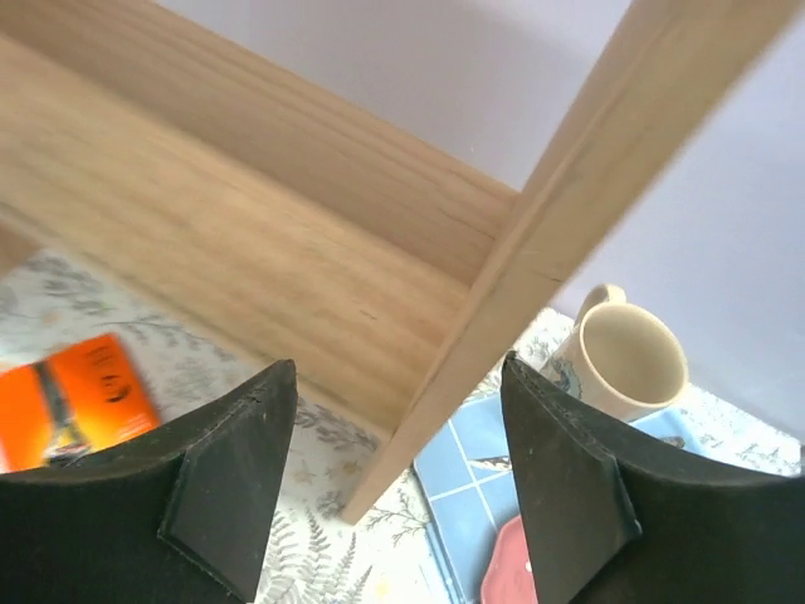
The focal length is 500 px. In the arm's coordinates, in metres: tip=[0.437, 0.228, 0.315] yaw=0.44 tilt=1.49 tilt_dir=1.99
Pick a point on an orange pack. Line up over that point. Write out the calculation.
Orange pack: pixel (73, 403)
Spot straight below the gripper: (318, 544)
Error right in the picture ≈ -0.201 m
Error up in the picture ≈ 0.086 m
Picture right, in the arm's axes = (cos(yaw), sin(yaw)) = (cos(0.44), sin(0.44)) = (0.905, 0.426)
Picture up, in the arm's axes = (-sin(yaw), cos(yaw)) = (-0.426, 0.905)
Move = error right · picture right + error up · picture up = -0.201 · (0.905, 0.426) + 0.086 · (-0.426, 0.905) = (-0.219, -0.008) m
Target = tip + move = (0.437, 0.228) + (-0.219, -0.008) = (0.218, 0.220) m
Length of the move = √((-0.219)² + (-0.008)²) = 0.219 m
Lined up already (within 0.02 m)? 0.219 ≥ 0.02, so no
